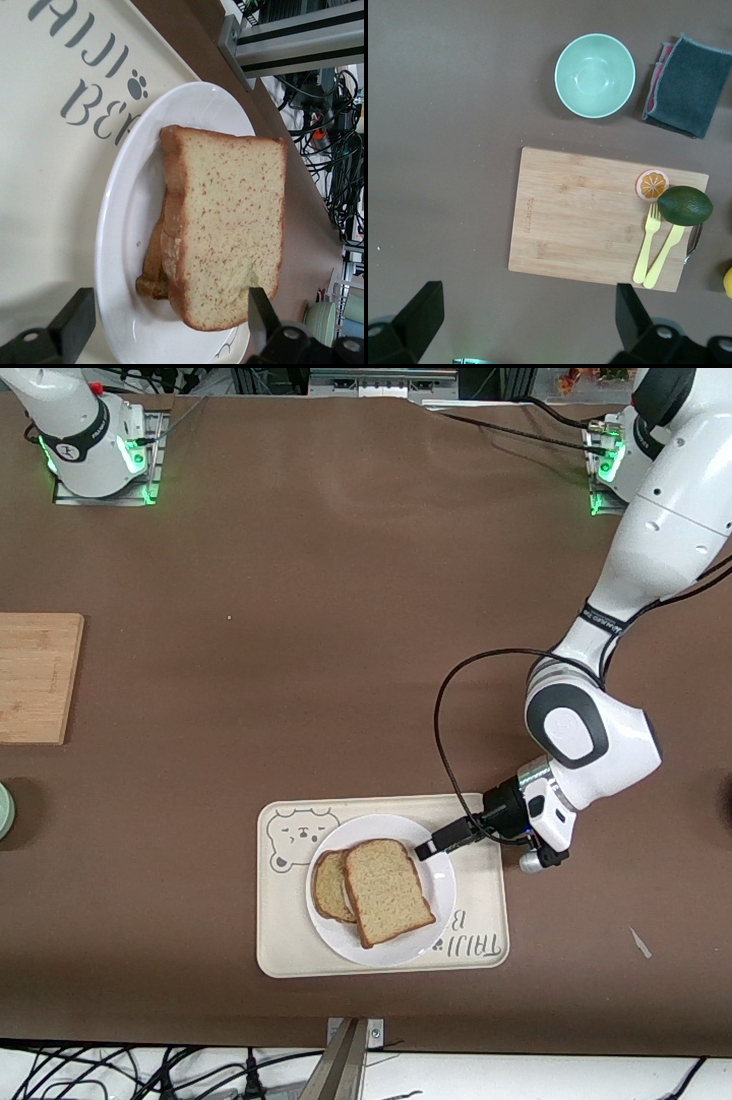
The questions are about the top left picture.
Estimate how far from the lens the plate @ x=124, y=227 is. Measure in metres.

Estimated at 0.194 m.

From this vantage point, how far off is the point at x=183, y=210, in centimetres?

Around 18.7 cm.

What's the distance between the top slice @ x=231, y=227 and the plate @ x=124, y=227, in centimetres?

7.5 cm or so.

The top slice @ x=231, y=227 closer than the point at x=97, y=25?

no

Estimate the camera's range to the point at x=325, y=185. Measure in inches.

Close to 31.6 in.

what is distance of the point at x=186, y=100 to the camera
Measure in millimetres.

Roughly 213 mm from the viewpoint.

